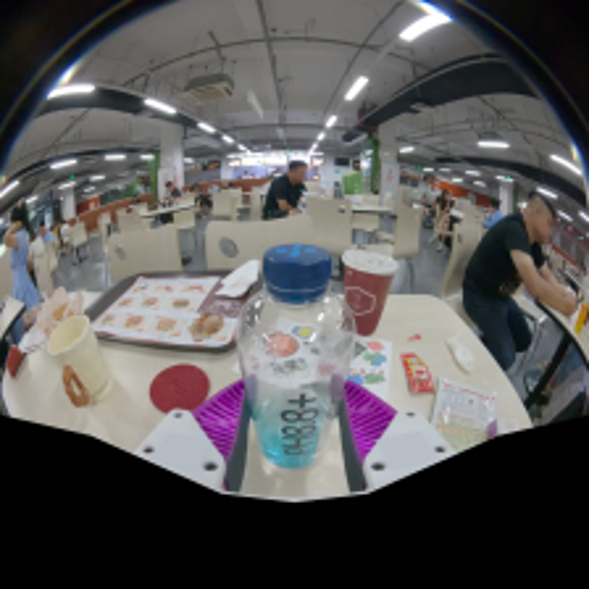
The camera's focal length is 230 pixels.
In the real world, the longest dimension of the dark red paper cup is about 140 mm.
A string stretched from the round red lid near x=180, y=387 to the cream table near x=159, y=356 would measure 85 mm.
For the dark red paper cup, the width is 65 mm.
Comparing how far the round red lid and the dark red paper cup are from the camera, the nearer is the round red lid.
